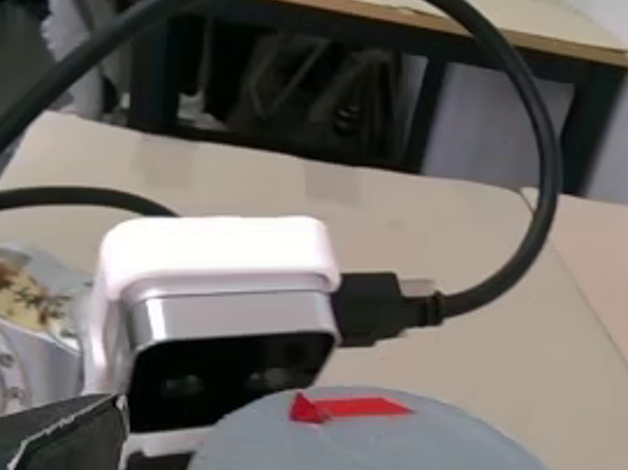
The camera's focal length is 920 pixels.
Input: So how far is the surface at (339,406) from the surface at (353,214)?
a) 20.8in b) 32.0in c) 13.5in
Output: a)
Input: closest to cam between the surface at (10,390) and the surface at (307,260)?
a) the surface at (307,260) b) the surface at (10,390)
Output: a)
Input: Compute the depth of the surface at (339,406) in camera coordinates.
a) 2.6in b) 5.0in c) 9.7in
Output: b)
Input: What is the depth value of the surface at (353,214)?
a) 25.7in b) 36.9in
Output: a)
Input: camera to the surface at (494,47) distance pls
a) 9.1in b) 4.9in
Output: a)
